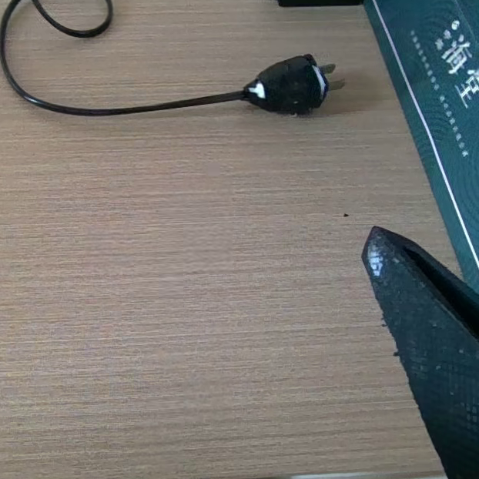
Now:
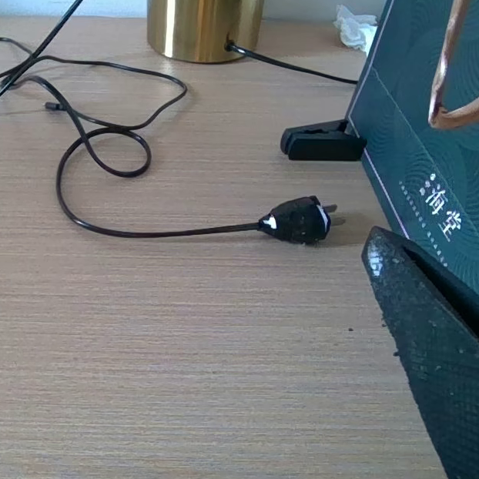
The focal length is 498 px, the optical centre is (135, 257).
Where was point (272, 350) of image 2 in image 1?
[259, 243]
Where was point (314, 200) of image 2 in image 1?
[309, 60]
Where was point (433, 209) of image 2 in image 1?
[450, 67]
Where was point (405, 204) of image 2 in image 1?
[416, 60]
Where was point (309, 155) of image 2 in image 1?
[303, 0]
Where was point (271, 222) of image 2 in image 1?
[258, 89]
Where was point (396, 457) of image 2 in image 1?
[389, 354]
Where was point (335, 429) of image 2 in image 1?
[326, 328]
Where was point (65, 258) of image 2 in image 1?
[17, 145]
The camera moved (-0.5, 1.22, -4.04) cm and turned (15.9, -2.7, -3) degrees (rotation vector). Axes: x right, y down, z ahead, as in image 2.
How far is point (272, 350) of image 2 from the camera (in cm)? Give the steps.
Match in image 1: (259, 243)
Lens distortion: small
Without the rotation = (259, 243) rotated by (-15.9, 2.7, 3) degrees = (286, 392)
Disparity in y = 392 - 350 = 42 px
Pixels from centre = 392 - 257 = 135 px
Depth = (focal length · move down - pixels from centre · move ahead) / disparity = (498 · 1.22 - 135 · (-4.04)) / 42 = (607.56 - (-545.4)) / 42 = 1152.96 / 42 = 27.5 cm
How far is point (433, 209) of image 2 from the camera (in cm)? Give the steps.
Match in image 1: (450, 67)
Lens distortion: small
Without the rotation = (450, 67) rotated by (-15.9, 2.7, 3) degrees = (470, 227)
Disparity in x = 470 - 433 = 37 px
Pixels from centre = 470 - 135 = 335 px
Depth = (focal length · move right - pixels from centre · move ahead) / disparity = (498 · (-0.5) - 335 · (-4.04)) / 37 = (-249 - (-1353.4)) / 37 = 1104.4 / 37 = 29.8 cm
